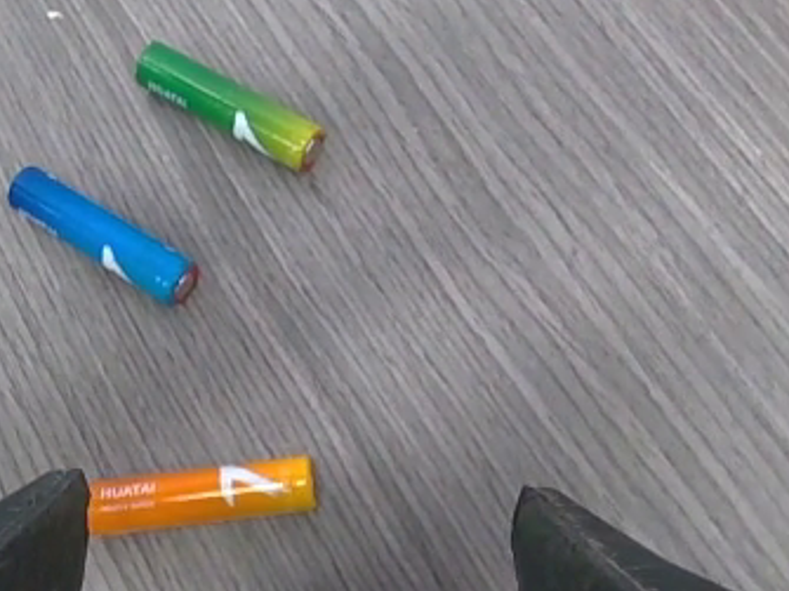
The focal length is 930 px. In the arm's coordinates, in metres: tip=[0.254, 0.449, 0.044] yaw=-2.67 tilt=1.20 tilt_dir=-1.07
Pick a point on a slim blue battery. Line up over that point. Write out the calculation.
Slim blue battery: pixel (102, 234)
Going straight down, the gripper lands at: (309, 532)
Error right in the image: about -0.041 m
Error up in the image: about 0.058 m
Image right, in the arm's axes = (cos(yaw), sin(yaw)) = (cos(-2.67), sin(-2.67)) = (-0.891, -0.454)
Image up, in the arm's axes = (-sin(yaw), cos(yaw)) = (0.454, -0.891)
Move = error right * image right + error up * image up = -0.041 * (-0.891, -0.454) + 0.058 * (0.454, -0.891) = (0.063, -0.033) m
Target = tip + move = (0.254, 0.449) + (0.063, -0.033) = (0.317, 0.416) m
Distance to move = sqrt(0.063^2 + (-0.033)^2) = 0.071 m
Already lined up (within 0.02 m)? 0.071 >= 0.02, so no
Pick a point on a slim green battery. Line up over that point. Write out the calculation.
Slim green battery: pixel (231, 104)
Going straight down, the gripper lands at: (309, 532)
Error right in the image: about -0.015 m
Error up in the image: about 0.086 m
Image right, in the arm's axes = (cos(yaw), sin(yaw)) = (cos(-2.67), sin(-2.67)) = (-0.891, -0.454)
Image up, in the arm's axes = (-sin(yaw), cos(yaw)) = (0.454, -0.891)
Move = error right * image right + error up * image up = -0.015 * (-0.891, -0.454) + 0.086 * (0.454, -0.891) = (0.052, -0.070) m
Target = tip + move = (0.254, 0.449) + (0.052, -0.070) = (0.306, 0.379) m
Distance to move = sqrt(0.052^2 + (-0.070)^2) = 0.087 m
Already lined up (within 0.02 m)? 0.087 >= 0.02, so no
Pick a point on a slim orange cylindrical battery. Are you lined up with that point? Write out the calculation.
Slim orange cylindrical battery: pixel (201, 493)
Going straight down, the gripper lands at: (309, 532)
Error right in the image: about -0.019 m
Error up in the image: about 0.006 m
Image right, in the arm's axes = (cos(yaw), sin(yaw)) = (cos(-2.67), sin(-2.67)) = (-0.891, -0.454)
Image up, in the arm's axes = (-sin(yaw), cos(yaw)) = (0.454, -0.891)
Move = error right * image right + error up * image up = -0.019 * (-0.891, -0.454) + 0.006 * (0.454, -0.891) = (0.020, 0.003) m
Target = tip + move = (0.254, 0.449) + (0.020, 0.003) = (0.274, 0.452) m
Distance to move = sqrt(0.020^2 + 0.003^2) = 0.02022 m
Lined up (within 0.02 m)? 0.02022 >= 0.02, so no
